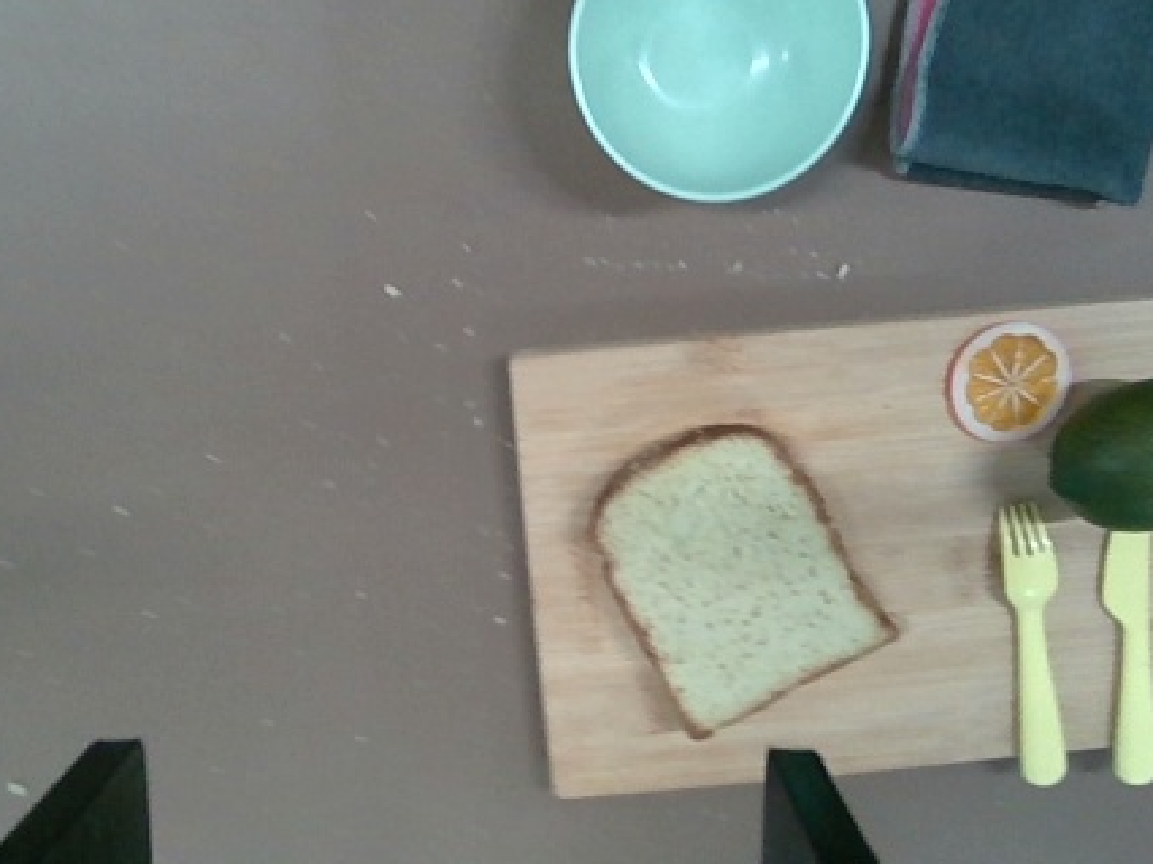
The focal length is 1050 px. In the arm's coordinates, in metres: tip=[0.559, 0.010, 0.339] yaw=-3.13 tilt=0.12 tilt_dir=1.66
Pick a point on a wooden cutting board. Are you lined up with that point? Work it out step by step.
Wooden cutting board: pixel (848, 394)
Spot straight below the gripper: (497, 349)
Offset right in the image ≈ 0.165 m
Offset up in the image ≈ -0.021 m
Image right, in the arm's axes = (cos(yaw), sin(yaw)) = (cos(-3.13), sin(-3.13)) = (-1.000, -0.012)
Image up, in the arm's axes = (-sin(yaw), cos(yaw)) = (0.012, -1.000)
Move = offset right × image right + offset up × image up = 0.165 × (-1.000, -0.012) + (-0.021) × (0.012, -1.000) = (-0.165, 0.019) m
Goal = tip + move = (0.559, 0.010) + (-0.165, 0.019) = (0.394, 0.029) m
Distance to move = √((-0.165)² + 0.019²) = 0.166 m
Lined up (within 0.02 m)? 0.166 ≥ 0.02, so no
